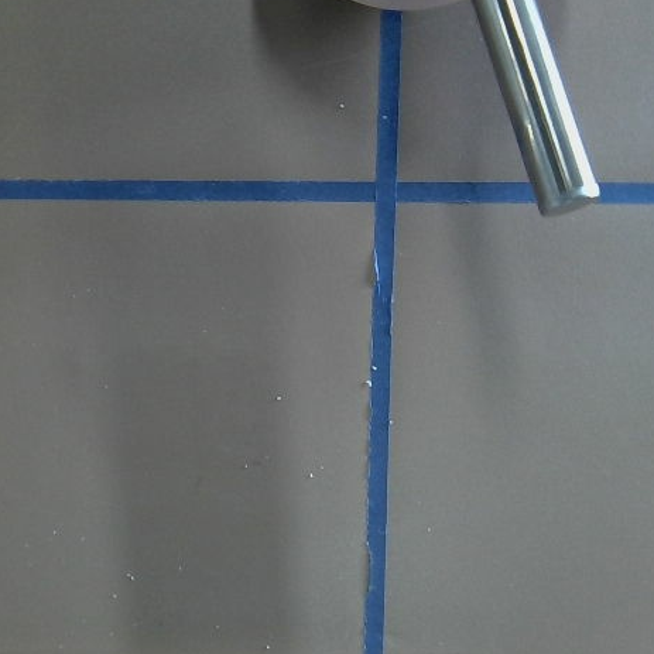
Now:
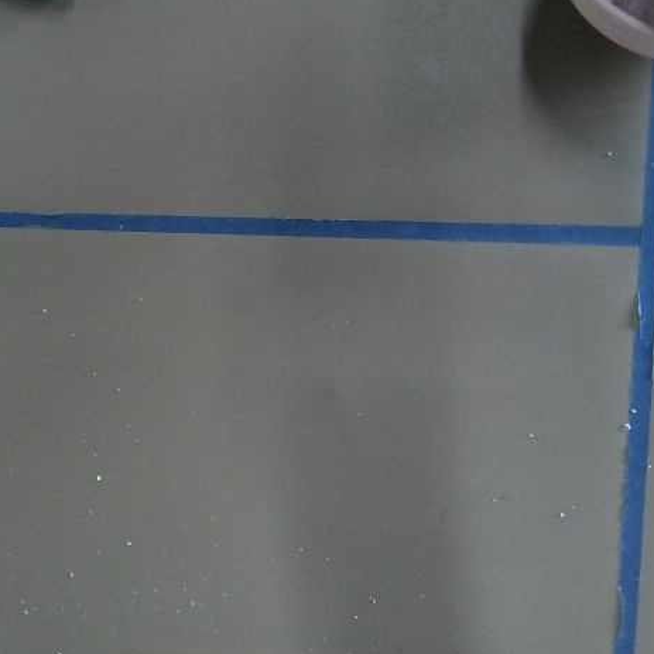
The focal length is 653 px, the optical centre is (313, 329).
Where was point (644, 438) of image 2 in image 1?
[385, 394]
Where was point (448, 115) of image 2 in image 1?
[181, 66]
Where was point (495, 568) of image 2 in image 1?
[250, 534]
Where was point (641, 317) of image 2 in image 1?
[378, 273]
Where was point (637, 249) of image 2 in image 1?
[372, 204]
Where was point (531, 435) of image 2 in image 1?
[279, 398]
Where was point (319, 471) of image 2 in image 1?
[69, 448]
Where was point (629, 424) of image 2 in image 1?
[370, 381]
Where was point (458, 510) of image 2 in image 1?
[211, 478]
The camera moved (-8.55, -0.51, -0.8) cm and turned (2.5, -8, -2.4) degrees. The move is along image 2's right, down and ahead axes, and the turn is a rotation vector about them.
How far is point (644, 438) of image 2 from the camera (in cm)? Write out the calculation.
Same point in image 1: (385, 394)
Lens distortion: small
With the camera's turn undone = (385, 394) rotated by (-2.5, 8, 2.4) degrees = (476, 430)
Shift in x = 476 - 644 = -168 px
Pixels from centre = 476 - 313 = 163 px
Depth = (focal length * move right - pixels from centre * move ahead) / shift = (653 * (-8.55) - 163 * (-0.8)) / (-168) = (-5583.15 - (-130.4)) / (-168) = -5452.75 / (-168) = 32.5 cm
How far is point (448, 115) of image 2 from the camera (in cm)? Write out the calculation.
Same point in image 1: (181, 66)
Lens distortion: small
With the camera's turn undone = (181, 66) rotated by (-2.5, 8, 2.4) degrees = (285, 99)
Shift in x = 285 - 448 = -163 px
Pixels from centre = 285 - 313 = -28 px
Depth = (focal length * move right - pixels from centre * move ahead) / shift = (653 * (-8.55) - (-28) * (-0.8)) / (-163) = (-5583.15 - 22.4) / (-163) = -5605.55 / (-163) = 34.4 cm
